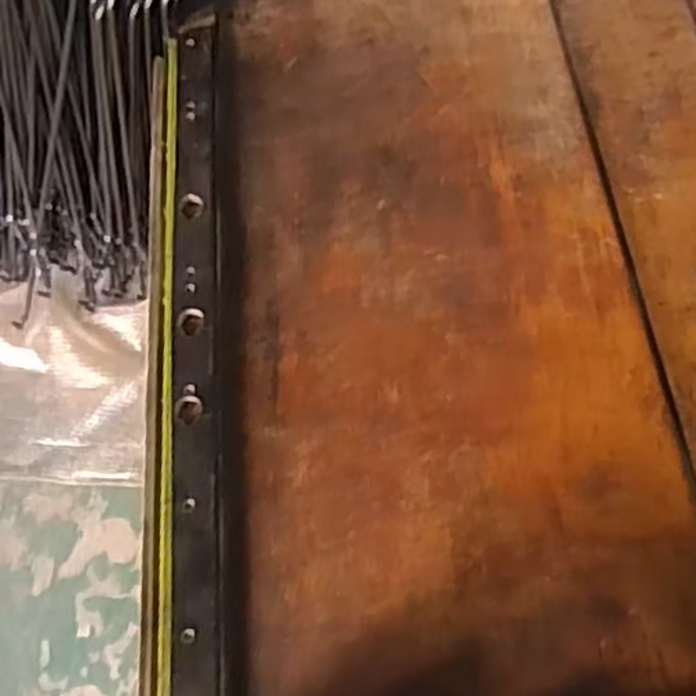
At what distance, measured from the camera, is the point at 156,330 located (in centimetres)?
85.8

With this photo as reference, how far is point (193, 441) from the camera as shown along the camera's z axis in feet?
2.597

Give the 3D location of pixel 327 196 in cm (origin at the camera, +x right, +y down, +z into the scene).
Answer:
(-1.9, -16.8, 92.7)

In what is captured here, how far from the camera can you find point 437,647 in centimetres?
67.4

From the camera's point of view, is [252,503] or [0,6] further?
[0,6]

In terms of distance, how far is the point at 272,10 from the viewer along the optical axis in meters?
1.077

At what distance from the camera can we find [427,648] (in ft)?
2.213

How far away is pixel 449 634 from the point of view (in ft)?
2.223

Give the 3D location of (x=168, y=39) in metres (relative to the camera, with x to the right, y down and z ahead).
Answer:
(-0.216, -0.381, 1.074)

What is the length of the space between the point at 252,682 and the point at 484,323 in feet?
1.346

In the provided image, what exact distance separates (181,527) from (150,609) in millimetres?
76

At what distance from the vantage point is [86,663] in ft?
4.801

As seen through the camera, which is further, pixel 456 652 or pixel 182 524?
pixel 182 524

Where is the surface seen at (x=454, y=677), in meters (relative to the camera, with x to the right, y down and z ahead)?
(0.091, 0.284, 0.660)

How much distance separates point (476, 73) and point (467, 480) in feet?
1.716

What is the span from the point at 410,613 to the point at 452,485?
0.410ft

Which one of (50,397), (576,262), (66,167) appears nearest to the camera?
(576,262)

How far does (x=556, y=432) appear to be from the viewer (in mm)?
753

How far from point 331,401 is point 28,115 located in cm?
90.4

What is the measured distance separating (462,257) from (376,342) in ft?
0.454

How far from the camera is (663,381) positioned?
757 millimetres

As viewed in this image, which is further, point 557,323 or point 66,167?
point 66,167

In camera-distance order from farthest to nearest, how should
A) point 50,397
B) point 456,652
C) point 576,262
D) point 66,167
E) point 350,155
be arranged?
point 50,397 → point 66,167 → point 350,155 → point 576,262 → point 456,652
